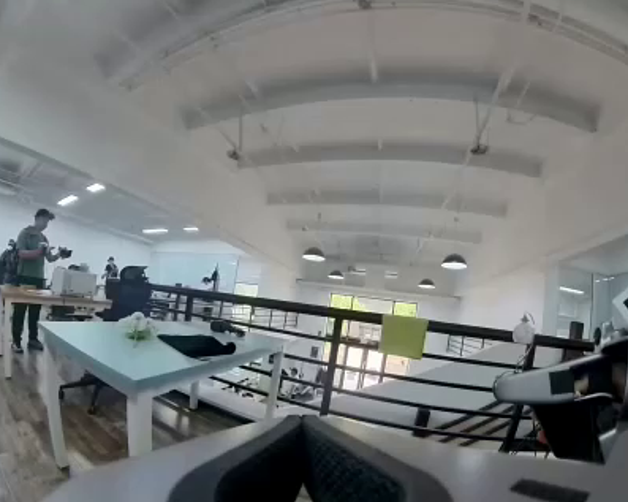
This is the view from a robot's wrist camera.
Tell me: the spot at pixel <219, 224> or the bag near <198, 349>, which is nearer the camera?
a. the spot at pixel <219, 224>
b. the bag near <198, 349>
b
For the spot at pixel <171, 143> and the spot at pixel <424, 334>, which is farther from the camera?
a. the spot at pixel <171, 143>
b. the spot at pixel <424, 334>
a
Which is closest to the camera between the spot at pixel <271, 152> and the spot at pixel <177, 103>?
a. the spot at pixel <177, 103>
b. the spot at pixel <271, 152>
a
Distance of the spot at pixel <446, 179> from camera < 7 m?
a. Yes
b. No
a
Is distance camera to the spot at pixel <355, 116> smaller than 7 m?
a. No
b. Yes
b
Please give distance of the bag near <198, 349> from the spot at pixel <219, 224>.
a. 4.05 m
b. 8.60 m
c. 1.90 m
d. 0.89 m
a
